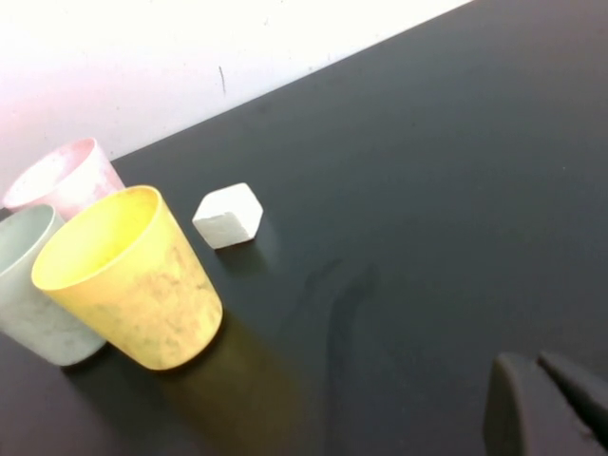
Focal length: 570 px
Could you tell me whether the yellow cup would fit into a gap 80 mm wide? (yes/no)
yes
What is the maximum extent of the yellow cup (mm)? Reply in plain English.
Looks like 88 mm.
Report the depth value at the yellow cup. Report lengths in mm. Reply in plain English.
Depth: 235 mm.
